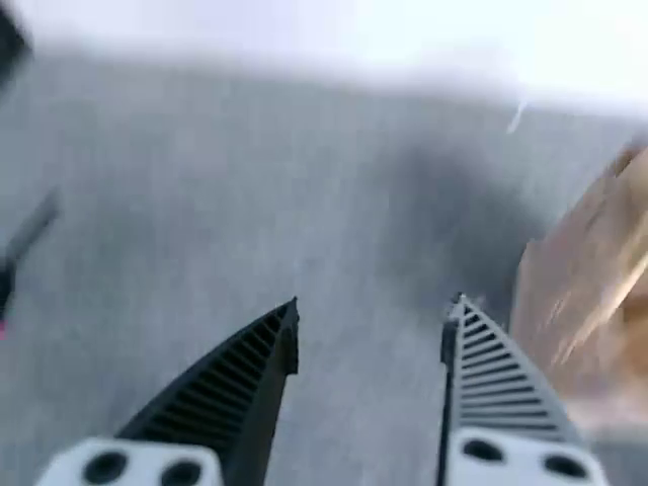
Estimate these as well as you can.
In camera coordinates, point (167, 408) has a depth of three inches.
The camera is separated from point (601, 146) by seventeen inches.
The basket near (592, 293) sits nine inches from the camera.
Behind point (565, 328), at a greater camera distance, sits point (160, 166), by eight inches.
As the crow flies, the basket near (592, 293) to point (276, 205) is eleven inches.
